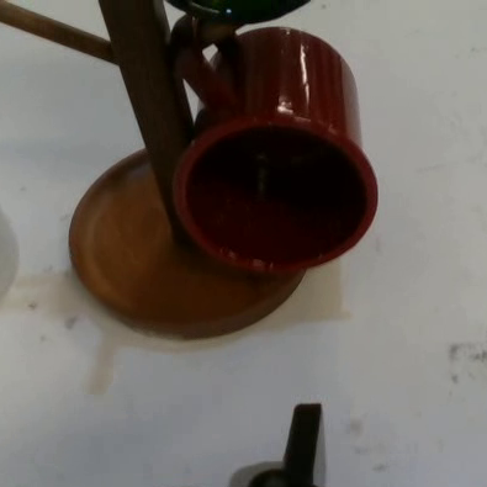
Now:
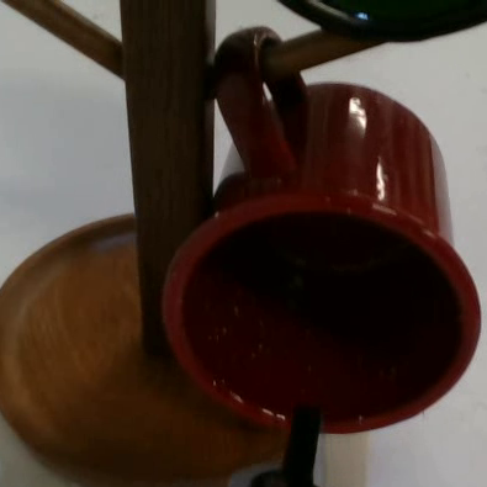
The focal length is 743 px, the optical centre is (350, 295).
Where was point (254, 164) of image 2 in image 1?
[210, 104]
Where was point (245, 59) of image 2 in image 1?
[189, 36]
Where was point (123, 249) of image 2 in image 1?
[146, 175]
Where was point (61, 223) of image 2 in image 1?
[98, 164]
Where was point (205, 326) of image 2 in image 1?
[208, 215]
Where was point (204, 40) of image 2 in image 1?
[160, 28]
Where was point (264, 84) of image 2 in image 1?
[206, 48]
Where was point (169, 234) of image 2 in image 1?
[171, 159]
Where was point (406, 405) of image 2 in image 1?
[347, 240]
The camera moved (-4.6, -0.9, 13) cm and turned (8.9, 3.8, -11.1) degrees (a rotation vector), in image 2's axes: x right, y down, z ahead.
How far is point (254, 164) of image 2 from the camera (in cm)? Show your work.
Match in image 1: (210, 104)
Lens distortion: small
Corrected for the turn = (210, 104) rotated by (-8.9, -3.8, 11.1) degrees = (191, 193)
Shift in x = 191 - 254 = -63 px
Pixels from centre = 191 - 350 = -159 px
Depth = (focal length * move right - pixels from centre * move ahead) / shift = (743 * (-4.6) - (-159) * 13) / (-63) = (-3417.8 - (-2067)) / (-63) = -1350.8 / (-63) = 21.4 cm
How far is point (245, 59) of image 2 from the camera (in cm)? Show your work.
Match in image 1: (189, 36)
Lens distortion: small
Corrected for the turn = (189, 36) rotated by (-8.9, -3.8, 11.1) degrees = (186, 127)
Shift in y = 127 - 59 = 68 px
Pixels from centre = 127 - 295 = -168 px
Depth = (focal length * move down - pixels from centre * move ahead) / shift = (743 * (-0.9) - (-168) * 13) / 68 = (-668.7 - (-2184)) / 68 = 1515.3 / 68 = 22.3 cm
